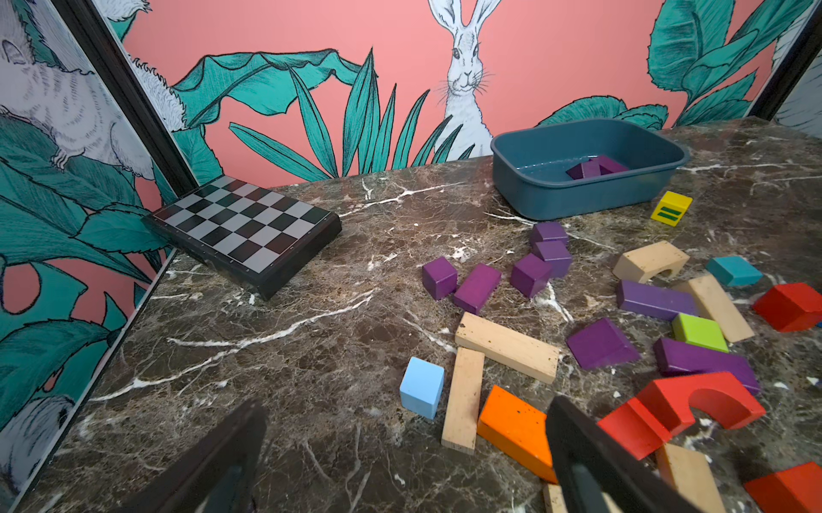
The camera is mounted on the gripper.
[request] Would a 3.1 in slot accommodate the light blue cube widthwise? (Y/N)
[reply] Y.
[request] What's the camera depth reading for the light blue cube? Roughly is fine.
[reply] 9 in.
